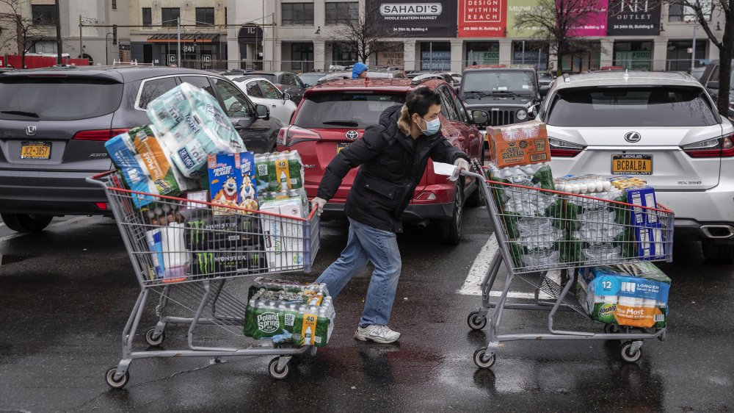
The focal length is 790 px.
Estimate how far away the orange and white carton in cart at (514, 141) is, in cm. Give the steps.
Opposite edges: (489, 148), (548, 139)
Physical size ≈ 37.5 cm
Size in the image = √((548 − 489)² + (148 − 139)²) = 60 px
Distance from the camera = focal length × physical size / size in the image = 790 × 37.5 / 60 = 493.8 cm
